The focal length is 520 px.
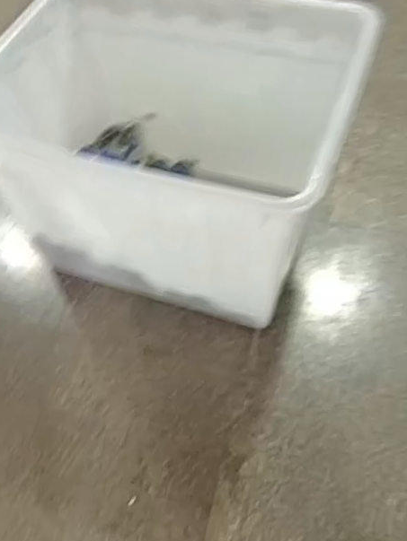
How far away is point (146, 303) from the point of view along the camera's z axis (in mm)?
1702

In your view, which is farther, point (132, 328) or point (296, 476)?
point (132, 328)

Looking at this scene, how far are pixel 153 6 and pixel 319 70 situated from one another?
21.21 inches

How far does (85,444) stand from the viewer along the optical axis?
1.431m

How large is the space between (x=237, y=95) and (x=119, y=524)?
1.348 metres

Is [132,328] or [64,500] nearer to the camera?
[64,500]

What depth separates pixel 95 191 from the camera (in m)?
1.430

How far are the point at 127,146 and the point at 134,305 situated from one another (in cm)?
56.7

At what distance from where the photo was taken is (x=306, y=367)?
60.70 inches

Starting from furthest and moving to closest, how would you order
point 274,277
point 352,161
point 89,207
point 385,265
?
point 352,161 > point 385,265 > point 89,207 > point 274,277

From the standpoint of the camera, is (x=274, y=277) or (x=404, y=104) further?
(x=404, y=104)

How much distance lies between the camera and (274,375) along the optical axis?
1537 millimetres

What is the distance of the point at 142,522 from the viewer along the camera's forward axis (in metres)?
1.314

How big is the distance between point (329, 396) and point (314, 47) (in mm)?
1001

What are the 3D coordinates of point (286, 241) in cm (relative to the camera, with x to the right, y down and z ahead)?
(19.7, -6.7, 126.6)

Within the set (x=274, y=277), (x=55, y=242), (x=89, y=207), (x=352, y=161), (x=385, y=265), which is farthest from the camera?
(x=352, y=161)

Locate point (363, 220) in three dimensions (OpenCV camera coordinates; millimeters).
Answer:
(564, -175, 1889)

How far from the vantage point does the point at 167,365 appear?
1554 mm

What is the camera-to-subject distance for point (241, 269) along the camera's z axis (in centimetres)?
133.4

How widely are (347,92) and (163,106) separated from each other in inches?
31.17

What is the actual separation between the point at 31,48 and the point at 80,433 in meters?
1.124

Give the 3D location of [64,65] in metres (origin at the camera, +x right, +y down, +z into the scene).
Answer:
(-0.448, -0.658, 1.693)

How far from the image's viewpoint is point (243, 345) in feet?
5.230
